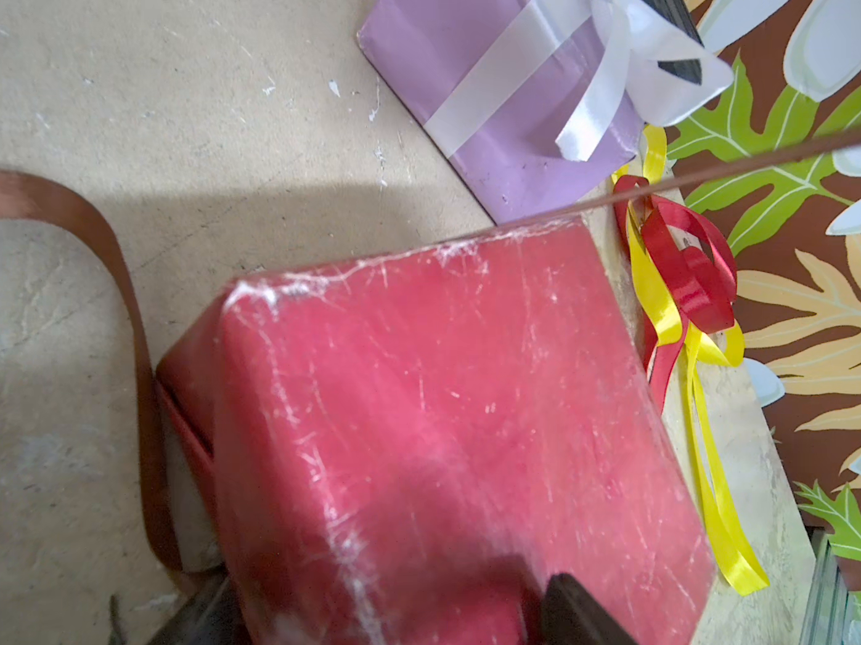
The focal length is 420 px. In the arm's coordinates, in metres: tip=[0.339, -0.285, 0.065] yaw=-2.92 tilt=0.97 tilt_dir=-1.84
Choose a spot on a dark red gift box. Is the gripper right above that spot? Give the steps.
Dark red gift box: pixel (446, 416)
Spot straight below the gripper: (395, 600)
Error right in the picture: about 0.000 m
Error up in the picture: about 0.036 m
Picture right, in the arm's axes = (cos(yaw), sin(yaw)) = (cos(-2.92), sin(-2.92)) = (-0.976, -0.220)
Picture up, in the arm's axes = (-sin(yaw), cos(yaw)) = (0.220, -0.976)
Move = error right * picture right + error up * picture up = 0.000 * (-0.976, -0.220) + 0.036 * (0.220, -0.976) = (0.008, -0.035) m
Target = tip + move = (0.339, -0.285) + (0.008, -0.035) = (0.347, -0.320) m
Length of the move = sqrt(0.008^2 + (-0.035)^2) = 0.036 m
Lined up (within 0.02 m)? 0.036 >= 0.02, so no
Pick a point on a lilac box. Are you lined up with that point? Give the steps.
Lilac box: pixel (509, 127)
Spot straight below the gripper: (395, 600)
Error right in the picture: about 0.076 m
Error up in the picture: about 0.189 m
Picture right, in the arm's axes = (cos(yaw), sin(yaw)) = (cos(-2.92), sin(-2.92)) = (-0.976, -0.220)
Picture up, in the arm's axes = (-sin(yaw), cos(yaw)) = (0.220, -0.976)
Move = error right * picture right + error up * picture up = 0.076 * (-0.976, -0.220) + 0.189 * (0.220, -0.976) = (-0.033, -0.201) m
Target = tip + move = (0.339, -0.285) + (-0.033, -0.201) = (0.306, -0.486) m
Length of the move = sqrt((-0.033)^2 + (-0.201)^2) = 0.204 m
Lined up (within 0.02 m)? 0.204 >= 0.02, so no
